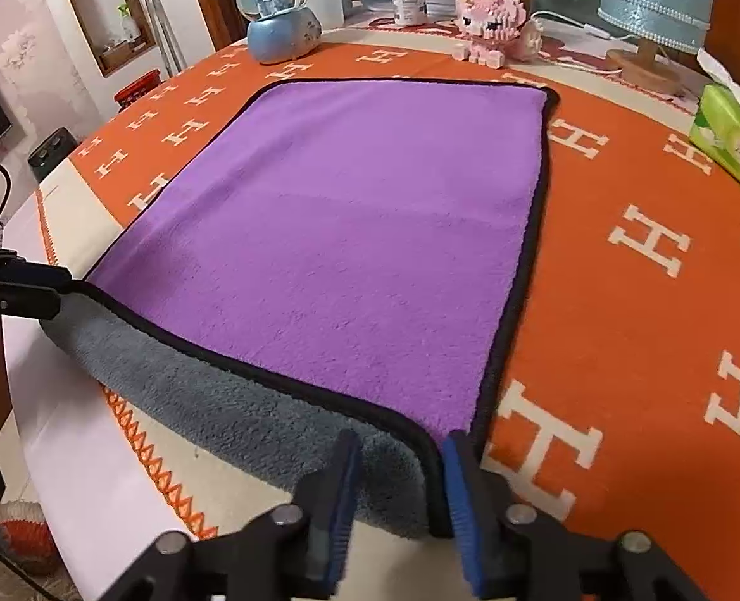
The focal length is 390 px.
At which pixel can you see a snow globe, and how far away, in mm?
[280, 25], 405 mm

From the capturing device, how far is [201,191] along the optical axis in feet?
0.884

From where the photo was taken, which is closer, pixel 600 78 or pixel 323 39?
pixel 600 78

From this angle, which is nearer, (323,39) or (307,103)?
(307,103)

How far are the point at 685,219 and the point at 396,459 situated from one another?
0.235 meters

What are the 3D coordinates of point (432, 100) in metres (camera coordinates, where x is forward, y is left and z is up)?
(0.290, -0.048, 0.168)

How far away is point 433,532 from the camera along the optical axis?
116 millimetres

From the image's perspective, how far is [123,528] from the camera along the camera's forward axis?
0.137m

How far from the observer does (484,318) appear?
6.53 inches

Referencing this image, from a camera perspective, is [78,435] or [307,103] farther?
[307,103]

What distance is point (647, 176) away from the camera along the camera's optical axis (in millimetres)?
215

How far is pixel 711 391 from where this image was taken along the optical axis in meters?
0.125

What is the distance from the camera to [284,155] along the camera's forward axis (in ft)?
0.896

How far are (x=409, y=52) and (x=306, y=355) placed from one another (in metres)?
0.405

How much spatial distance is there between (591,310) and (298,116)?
0.920 ft

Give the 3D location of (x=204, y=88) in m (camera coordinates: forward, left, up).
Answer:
(0.459, 0.241, 0.307)

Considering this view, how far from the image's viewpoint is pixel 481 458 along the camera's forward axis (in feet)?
0.439

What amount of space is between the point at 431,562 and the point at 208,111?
476 millimetres
